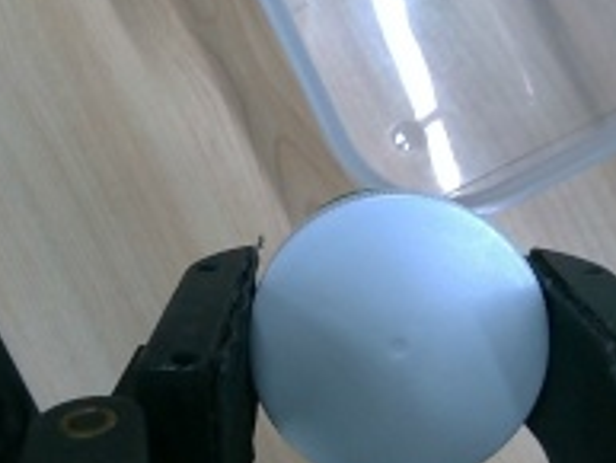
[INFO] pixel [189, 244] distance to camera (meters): 0.274
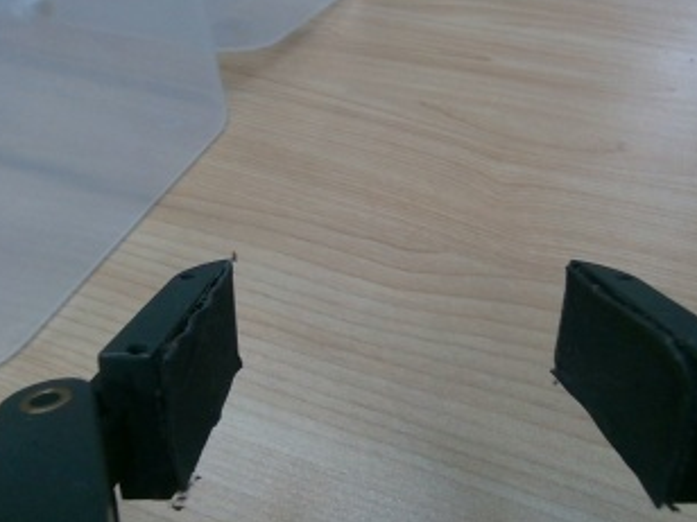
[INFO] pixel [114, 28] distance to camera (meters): 0.163
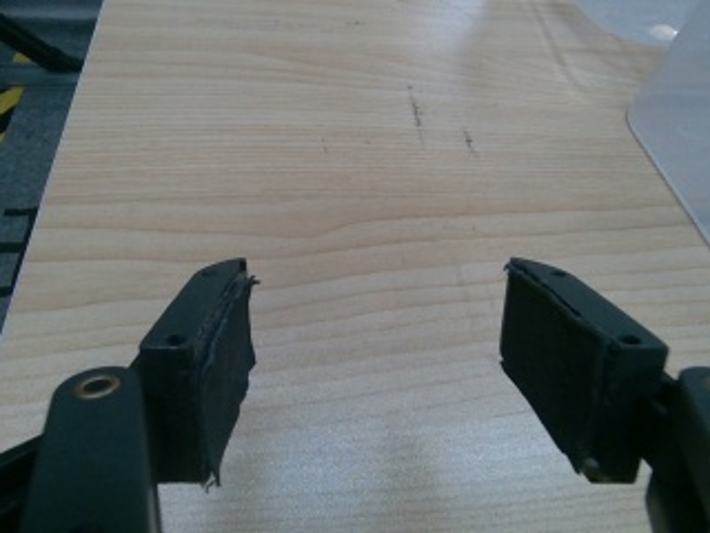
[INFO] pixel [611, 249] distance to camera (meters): 0.190
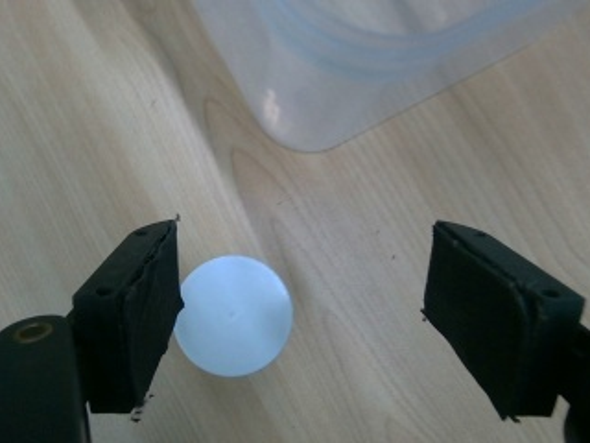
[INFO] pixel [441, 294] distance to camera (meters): 0.096
